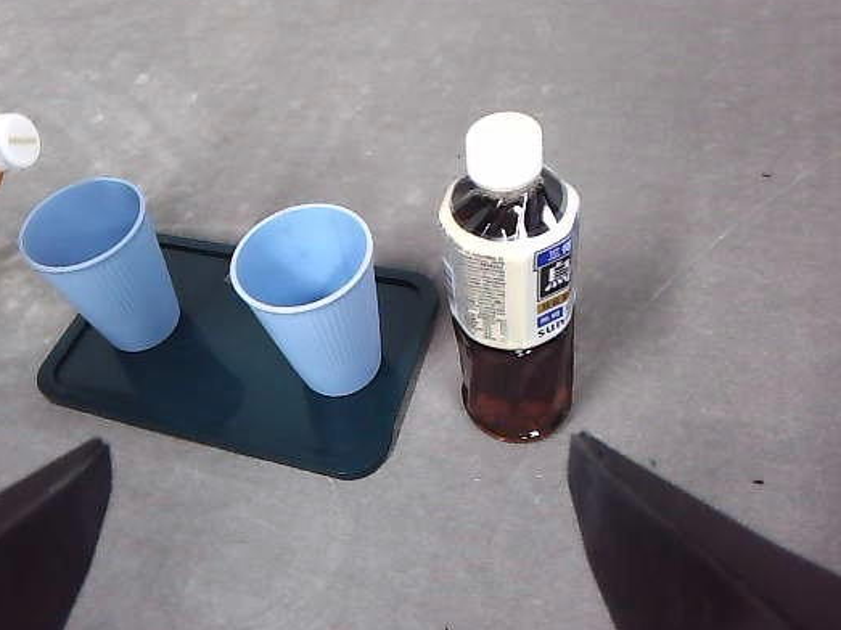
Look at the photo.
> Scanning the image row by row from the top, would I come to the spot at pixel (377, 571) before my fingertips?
no
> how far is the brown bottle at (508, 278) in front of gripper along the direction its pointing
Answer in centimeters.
19.3
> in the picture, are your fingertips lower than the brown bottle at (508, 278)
yes
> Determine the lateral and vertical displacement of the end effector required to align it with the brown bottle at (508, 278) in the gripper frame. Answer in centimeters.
right 7.4, down 4.0
